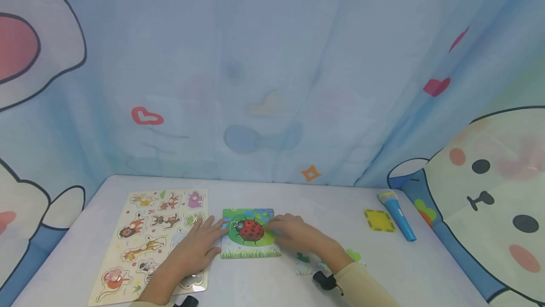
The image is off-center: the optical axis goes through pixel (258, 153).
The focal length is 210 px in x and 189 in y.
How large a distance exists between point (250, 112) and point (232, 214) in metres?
0.32

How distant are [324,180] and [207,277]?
1.547 ft

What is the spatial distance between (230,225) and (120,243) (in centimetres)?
26.1

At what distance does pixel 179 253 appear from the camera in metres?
0.44

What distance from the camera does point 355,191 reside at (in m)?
0.73

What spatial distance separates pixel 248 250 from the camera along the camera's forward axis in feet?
1.70

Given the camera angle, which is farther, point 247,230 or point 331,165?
point 331,165

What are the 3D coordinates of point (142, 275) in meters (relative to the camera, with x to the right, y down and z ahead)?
(-0.247, 0.289, 0.446)

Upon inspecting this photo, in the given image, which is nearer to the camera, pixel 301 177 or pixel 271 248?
pixel 271 248

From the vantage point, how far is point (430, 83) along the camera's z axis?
500mm

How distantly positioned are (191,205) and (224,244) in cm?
15.9

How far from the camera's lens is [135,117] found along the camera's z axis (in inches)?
19.14

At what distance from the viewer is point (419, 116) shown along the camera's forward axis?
558mm

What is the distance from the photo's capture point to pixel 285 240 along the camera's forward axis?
1.704 feet

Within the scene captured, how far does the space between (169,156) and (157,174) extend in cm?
11.6

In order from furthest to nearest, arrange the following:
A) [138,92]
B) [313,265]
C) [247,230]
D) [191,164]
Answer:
[191,164] → [247,230] → [313,265] → [138,92]

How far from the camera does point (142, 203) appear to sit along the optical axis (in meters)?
0.59

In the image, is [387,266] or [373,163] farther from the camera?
[373,163]

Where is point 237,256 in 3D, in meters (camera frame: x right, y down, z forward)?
(-0.051, 0.275, 0.504)

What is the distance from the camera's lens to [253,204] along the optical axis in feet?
2.10

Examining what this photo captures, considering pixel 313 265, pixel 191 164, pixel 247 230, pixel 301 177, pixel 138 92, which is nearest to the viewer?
pixel 138 92

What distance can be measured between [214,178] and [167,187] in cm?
14.7

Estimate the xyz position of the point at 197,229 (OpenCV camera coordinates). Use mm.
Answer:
(-153, 214, 531)
